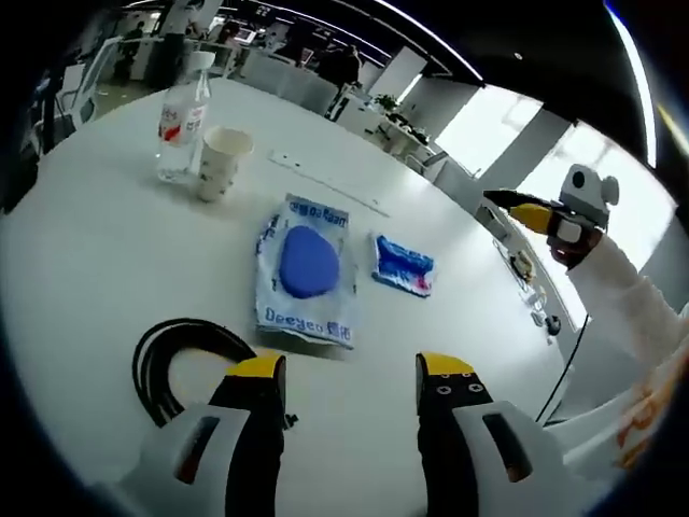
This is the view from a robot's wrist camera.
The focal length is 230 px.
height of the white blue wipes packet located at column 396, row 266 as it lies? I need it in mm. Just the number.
29
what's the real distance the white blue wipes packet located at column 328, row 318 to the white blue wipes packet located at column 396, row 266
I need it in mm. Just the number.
180
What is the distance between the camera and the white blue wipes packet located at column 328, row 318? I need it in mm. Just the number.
223
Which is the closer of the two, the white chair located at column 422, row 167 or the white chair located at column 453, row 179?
white chair located at column 453, row 179
